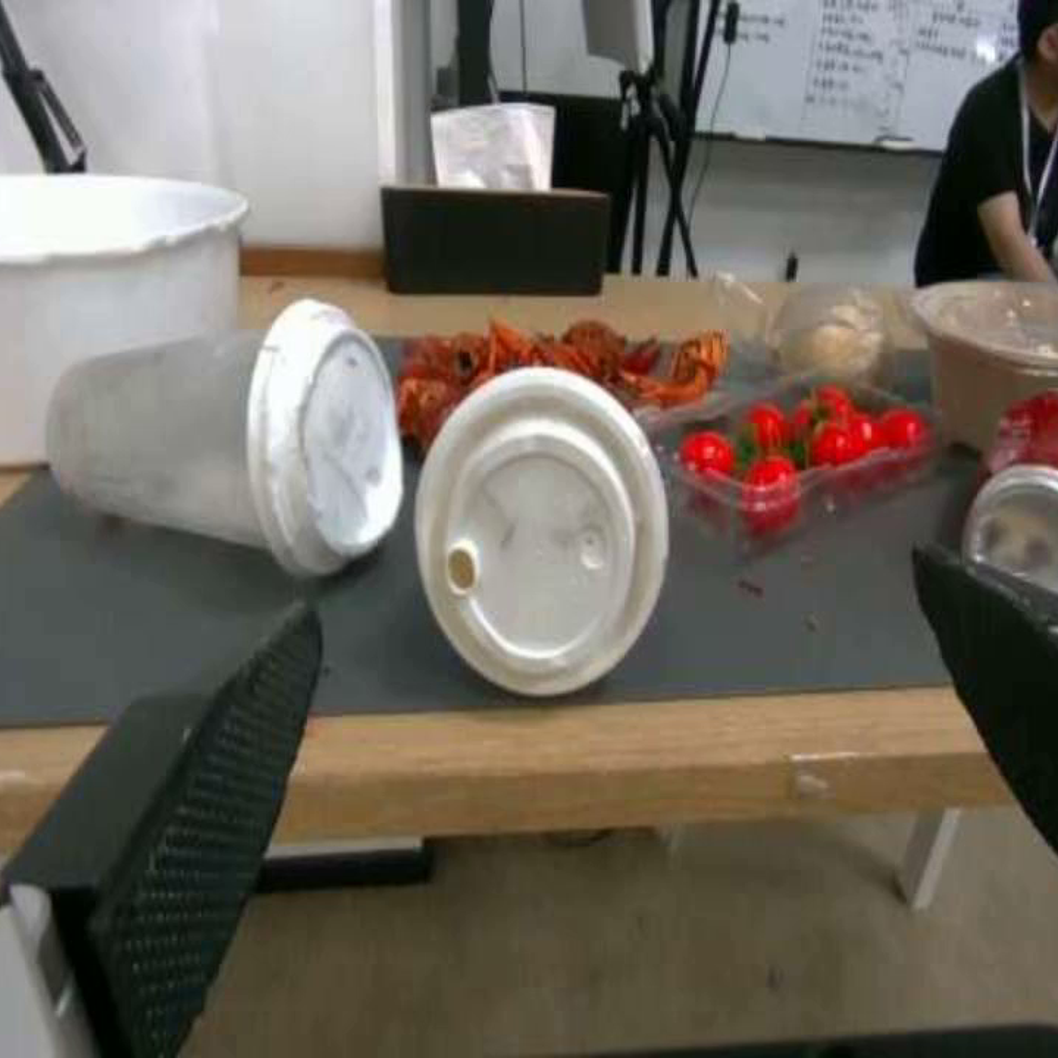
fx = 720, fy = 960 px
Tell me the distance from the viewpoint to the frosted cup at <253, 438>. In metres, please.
0.269 meters
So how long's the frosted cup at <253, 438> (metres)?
0.151 meters
